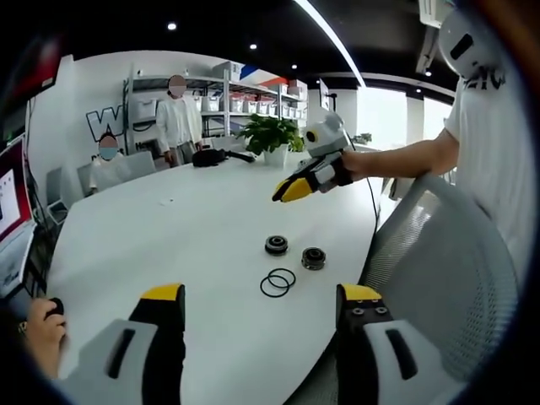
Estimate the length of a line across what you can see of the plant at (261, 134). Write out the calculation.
Physical size ≈ 32.6 cm
Opposite edges: (239, 131), (297, 141)
Apparent size = √((297 − 239)² + (141 − 131)²) = 59 px
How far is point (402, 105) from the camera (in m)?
3.56
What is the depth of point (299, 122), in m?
4.23
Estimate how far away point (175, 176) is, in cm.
85.3
